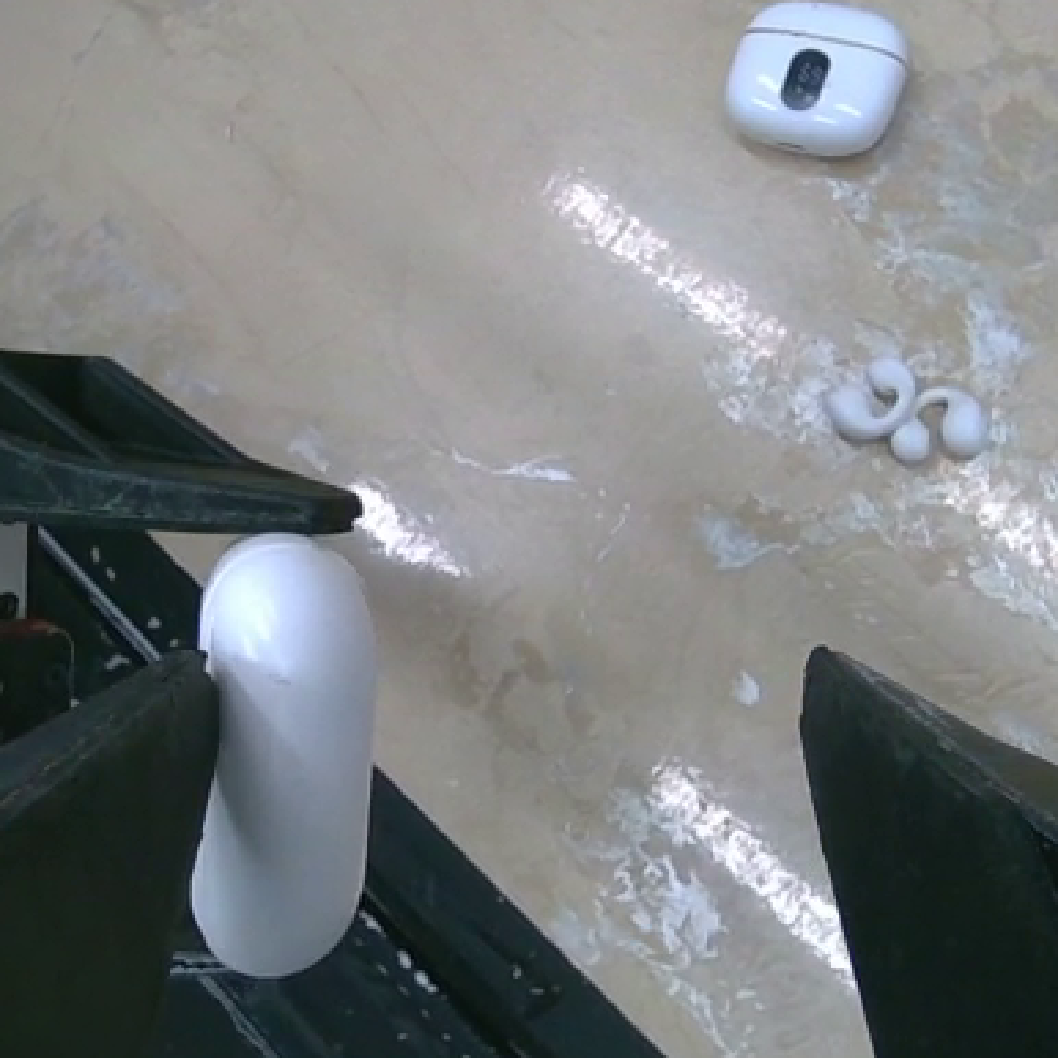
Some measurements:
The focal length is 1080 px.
Q1. How far is the white charging case at pixel (818,75) from where the picture was taken? Say it as you would aloud.
A1. thirteen inches

Q2. Edge to edge, how wide is the white charging case at pixel (818,75)? Say it as you would aloud.
A2. two inches

